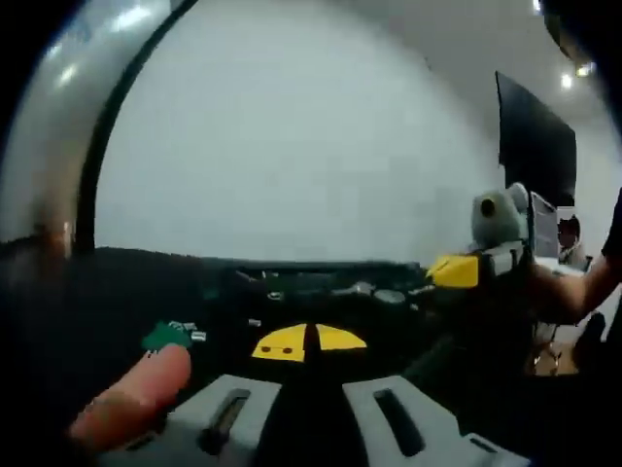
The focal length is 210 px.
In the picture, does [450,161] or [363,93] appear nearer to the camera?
[363,93]

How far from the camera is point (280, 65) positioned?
0.60 metres

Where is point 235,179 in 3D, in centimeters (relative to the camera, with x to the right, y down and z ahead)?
(-25.2, -16.6, 60.1)

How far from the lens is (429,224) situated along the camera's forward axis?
106.1 centimetres

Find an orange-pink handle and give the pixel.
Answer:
[136,399]

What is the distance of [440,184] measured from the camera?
3.564 feet

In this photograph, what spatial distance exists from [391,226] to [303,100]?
2.184 ft

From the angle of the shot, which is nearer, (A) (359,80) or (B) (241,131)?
(B) (241,131)

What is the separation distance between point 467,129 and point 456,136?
1.165 feet

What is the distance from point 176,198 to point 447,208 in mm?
1439

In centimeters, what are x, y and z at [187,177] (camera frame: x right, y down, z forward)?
(-39.6, -16.8, 52.8)

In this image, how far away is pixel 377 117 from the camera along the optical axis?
82.3 cm

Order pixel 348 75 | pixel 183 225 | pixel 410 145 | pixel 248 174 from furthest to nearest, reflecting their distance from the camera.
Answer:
pixel 410 145, pixel 348 75, pixel 248 174, pixel 183 225

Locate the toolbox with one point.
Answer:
[321,287]

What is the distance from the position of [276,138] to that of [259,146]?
0.214 feet

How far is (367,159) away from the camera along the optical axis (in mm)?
818

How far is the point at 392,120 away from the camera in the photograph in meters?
0.86

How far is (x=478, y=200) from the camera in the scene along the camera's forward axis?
198mm

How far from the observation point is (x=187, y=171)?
525mm
